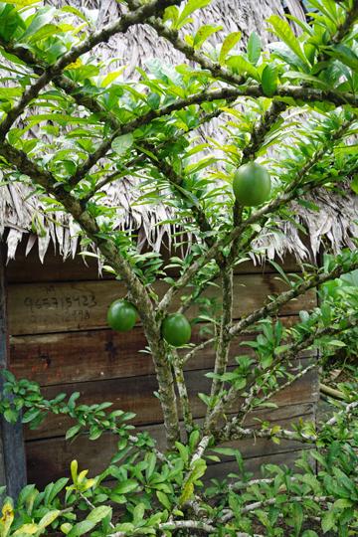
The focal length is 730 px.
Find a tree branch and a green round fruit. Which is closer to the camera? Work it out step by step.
Tree branch: pixel (222, 336), depth ≈ 337.4 cm
Green round fruit: pixel (252, 184), depth ≈ 255.0 cm
Depths: 255.0 < 337.4
Answer: green round fruit
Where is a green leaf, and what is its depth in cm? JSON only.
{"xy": [286, 36], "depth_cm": 210.7}
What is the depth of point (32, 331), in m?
4.319
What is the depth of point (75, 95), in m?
2.319
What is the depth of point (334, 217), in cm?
461.5
